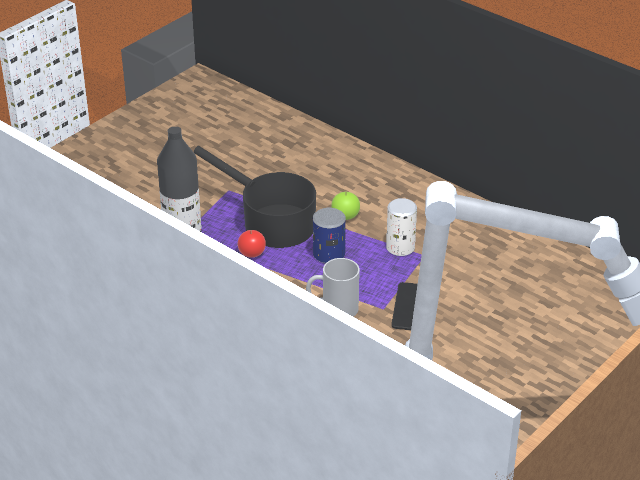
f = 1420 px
Q1. Distance of pixel (x=318, y=273) from the lens in m? Roughly is fine.
A1. It's about 3.2 metres away.

Q2. Check whether the distance from the camera to pixel (x=69, y=188) is below 5 metres. Yes or no?
A2. Yes

Q3. Say whether the pot at (x=273, y=203) is located less than 7 metres from the camera that shot this. Yes or no?
A3. Yes

Q4. Estimate depth: the can at (x=401, y=227). Measure in m. Roughly is fine.
A4. Estimated at 3.2 metres.

Q5. Checking: how far is pixel (x=273, y=208) from the bottle at (x=179, y=180) in m? Roughly is fine.
A5. Looks like 0.3 metres.

Q6. Along the viewing direction, how far away is the bottle at (x=179, y=180) in m? Roughly is fine.
A6. Close to 3.1 metres.

Q7. What depth does the camera see pixel (x=157, y=362) at in m? Roughly is fine.
A7. Maybe 2.7 metres.

